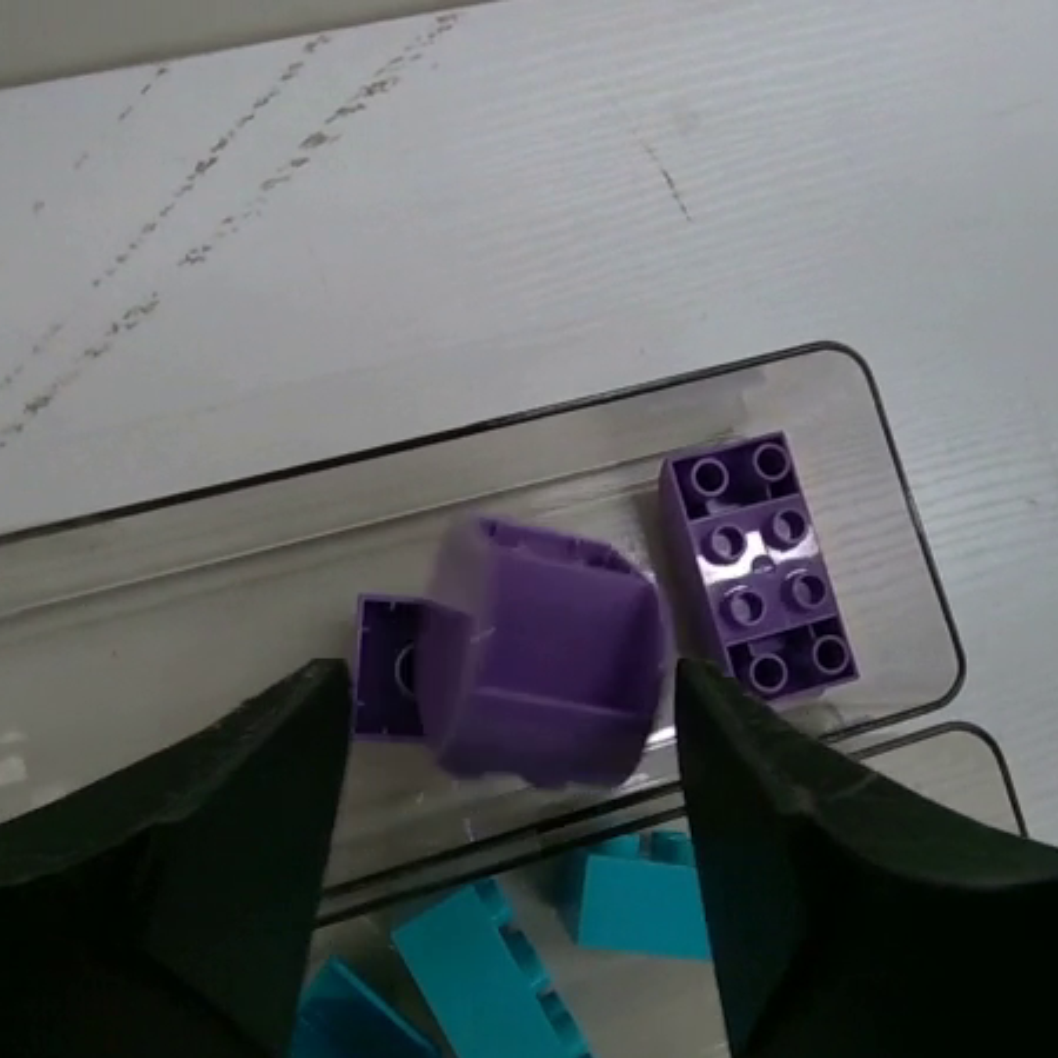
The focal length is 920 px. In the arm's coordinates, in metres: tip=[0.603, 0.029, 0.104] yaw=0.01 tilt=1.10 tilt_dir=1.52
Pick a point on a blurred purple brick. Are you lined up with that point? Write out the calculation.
Blurred purple brick: at (548, 654)
Going straight down, the gripper lands at: (506, 677)
Error right in the picture ≈ 0.006 m
Error up in the picture ≈ 0.003 m
Picture right, in the arm's axes = (cos(yaw), sin(yaw)) = (cos(0.01), sin(0.01)) = (1.000, 0.010)
Picture up, in the arm's axes = (-sin(yaw), cos(yaw)) = (-0.010, 1.000)
Move = error right × picture right + error up × picture up = 0.006 × (1.000, 0.010) + 0.003 × (-0.010, 1.000) = (0.006, 0.003) m
Goal = tip + move = (0.603, 0.029) + (0.006, 0.003) = (0.609, 0.032) m
Distance to move = √(0.006² + 0.003²) = 0.007 m
Lined up (within 0.02 m)? 0.007 < 0.02, so yes
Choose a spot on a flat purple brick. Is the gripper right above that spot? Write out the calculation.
Flat purple brick: at (767, 572)
Going straight down, the gripper lands at: (506, 677)
Error right in the picture ≈ 0.066 m
Error up in the picture ≈ 0.030 m
Picture right, in the arm's axes = (cos(yaw), sin(yaw)) = (cos(0.01), sin(0.01)) = (1.000, 0.010)
Picture up, in the arm's axes = (-sin(yaw), cos(yaw)) = (-0.010, 1.000)
Move = error right × picture right + error up × picture up = 0.066 × (1.000, 0.010) + 0.030 × (-0.010, 1.000) = (0.066, 0.031) m
Goal = tip + move = (0.603, 0.029) + (0.066, 0.031) = (0.669, 0.060) m
Distance to move = √(0.066² + 0.031²) = 0.073 m
Lined up (within 0.02 m)? 0.073 ≥ 0.02, so no
